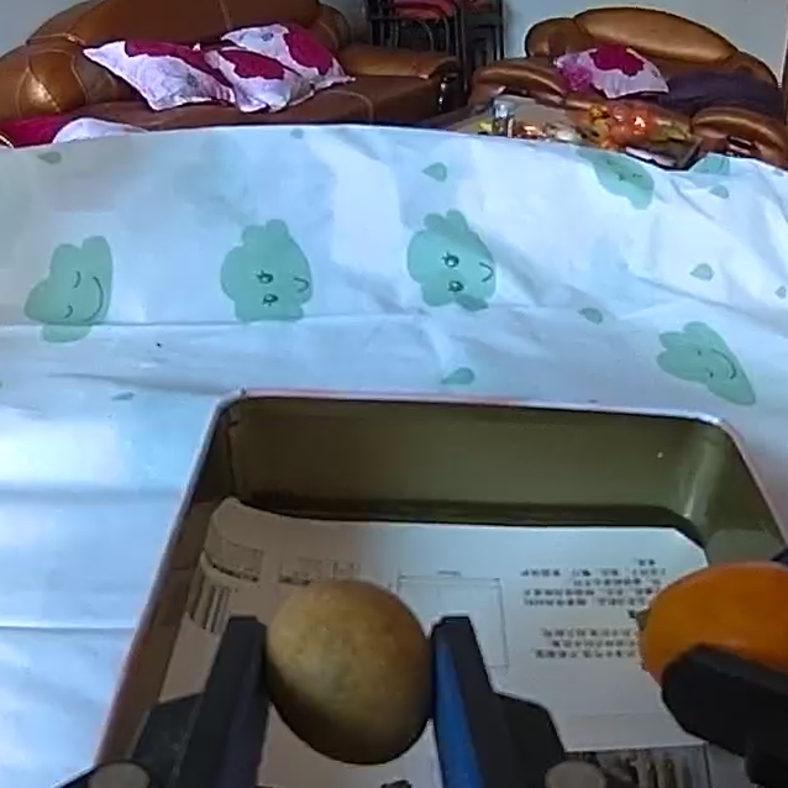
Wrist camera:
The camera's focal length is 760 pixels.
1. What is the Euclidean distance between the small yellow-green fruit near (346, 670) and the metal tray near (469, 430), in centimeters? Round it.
About 12 centimeters, straight-line.
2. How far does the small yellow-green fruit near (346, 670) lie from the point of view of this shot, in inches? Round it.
Looks like 4 inches.
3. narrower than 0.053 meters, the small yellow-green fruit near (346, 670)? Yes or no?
yes
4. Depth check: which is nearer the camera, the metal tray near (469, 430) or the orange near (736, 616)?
That's the orange.
